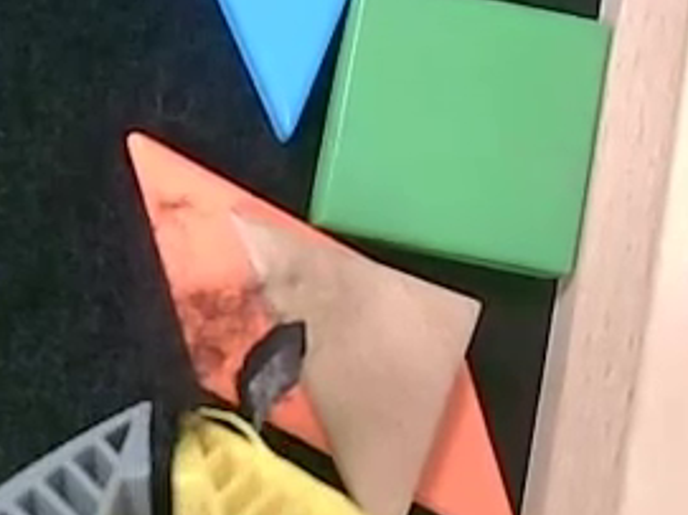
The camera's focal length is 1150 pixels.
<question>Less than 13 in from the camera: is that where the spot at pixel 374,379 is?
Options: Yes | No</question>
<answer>Yes</answer>
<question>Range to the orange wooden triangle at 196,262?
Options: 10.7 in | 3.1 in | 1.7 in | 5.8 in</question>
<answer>5.8 in</answer>
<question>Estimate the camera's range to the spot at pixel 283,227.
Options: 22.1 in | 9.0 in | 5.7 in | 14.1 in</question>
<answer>5.7 in</answer>
